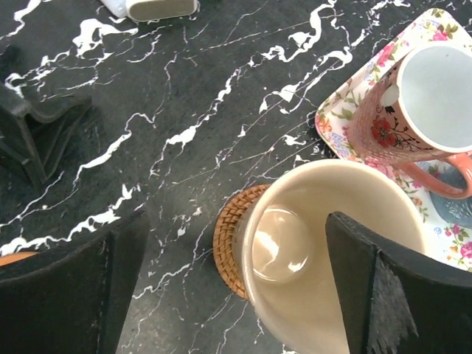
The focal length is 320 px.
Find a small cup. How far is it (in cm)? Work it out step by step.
Pixel: (425, 114)
Edges: (405, 172), (466, 50)
Size in the image = sqrt((466 - 405)**2 + (172 - 50)**2) = 136 px
Physical size ~ 10.9 cm
Depth = focal length * physical size / size in the image = 320 * 10.9 / 136 = 25.6 cm
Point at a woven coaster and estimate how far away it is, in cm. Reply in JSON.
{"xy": [237, 204], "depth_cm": 28.0}
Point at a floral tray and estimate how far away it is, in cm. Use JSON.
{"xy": [470, 252], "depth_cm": 31.8}
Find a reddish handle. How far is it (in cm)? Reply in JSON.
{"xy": [459, 160], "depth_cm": 23.8}
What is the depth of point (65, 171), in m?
0.27
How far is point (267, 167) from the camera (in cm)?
29.7
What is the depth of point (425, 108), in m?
0.27
